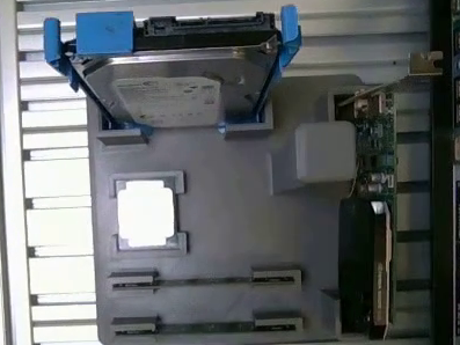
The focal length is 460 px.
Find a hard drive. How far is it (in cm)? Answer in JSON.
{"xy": [167, 71], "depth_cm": 22.9}
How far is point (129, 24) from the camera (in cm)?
20.6
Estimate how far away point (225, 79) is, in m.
0.245
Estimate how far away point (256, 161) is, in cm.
35.7
